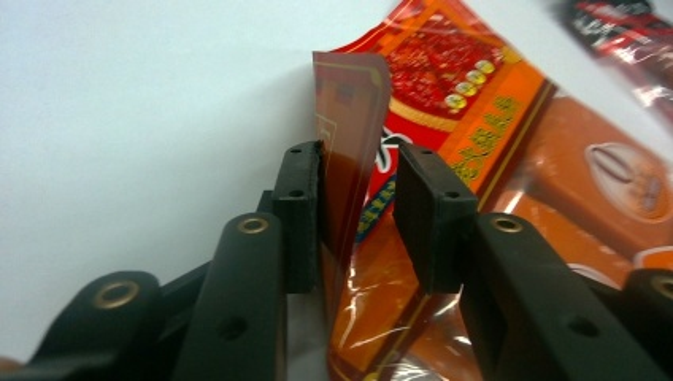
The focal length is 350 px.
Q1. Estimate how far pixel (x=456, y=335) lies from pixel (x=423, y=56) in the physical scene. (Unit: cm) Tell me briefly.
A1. It's about 12.4cm.

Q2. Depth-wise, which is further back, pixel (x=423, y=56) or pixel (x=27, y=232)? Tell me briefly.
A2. Pixel (x=423, y=56).

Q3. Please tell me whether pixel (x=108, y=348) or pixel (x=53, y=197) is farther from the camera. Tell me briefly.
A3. Pixel (x=53, y=197) is deeper.

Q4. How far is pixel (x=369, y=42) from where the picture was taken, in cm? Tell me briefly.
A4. Around 16.2cm.

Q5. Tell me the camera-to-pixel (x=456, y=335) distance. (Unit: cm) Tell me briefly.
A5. 9.2cm, roughly.

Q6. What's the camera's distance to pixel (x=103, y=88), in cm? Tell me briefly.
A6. That's 11.6cm.

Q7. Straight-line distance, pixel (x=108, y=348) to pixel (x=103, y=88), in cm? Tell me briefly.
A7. It's about 10.0cm.

